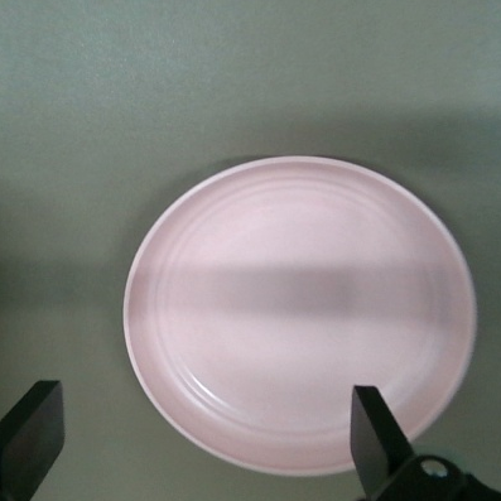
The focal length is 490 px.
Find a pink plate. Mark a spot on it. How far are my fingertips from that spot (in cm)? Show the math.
Where the fingertips would meet: at (208, 411), depth ≈ 16.4 cm
Pink plate: at (300, 312), depth ≈ 29.9 cm
Forward = object depth - fingertip depth = 29.9 - 16.4 = 13.5 cm
Right of the fingertips ≈ 4.8 cm
Down from the fingertips ≈ -1.0 cm
Total distance = √(forward² + right² + down²) = √(13.5² + 4.8² + (-1.0)²) = 14.4 cm
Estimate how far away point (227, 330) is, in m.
0.31
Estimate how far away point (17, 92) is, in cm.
27.7
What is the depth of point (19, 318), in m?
0.32
